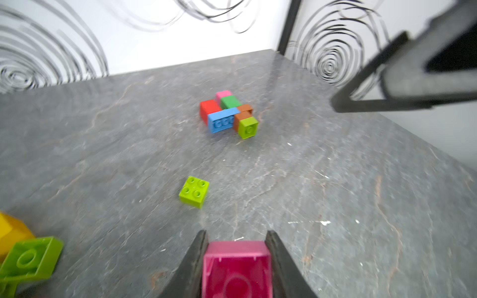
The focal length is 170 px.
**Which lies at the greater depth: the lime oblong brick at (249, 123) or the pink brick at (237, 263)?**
The lime oblong brick, I'd say.

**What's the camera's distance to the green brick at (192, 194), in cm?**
The depth is 23.0 centimeters.

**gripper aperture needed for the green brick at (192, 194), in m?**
Just about 0.033 meters.

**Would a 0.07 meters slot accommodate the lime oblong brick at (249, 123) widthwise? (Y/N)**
Y

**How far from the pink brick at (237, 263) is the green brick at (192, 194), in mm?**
It comes to 163 millimeters.

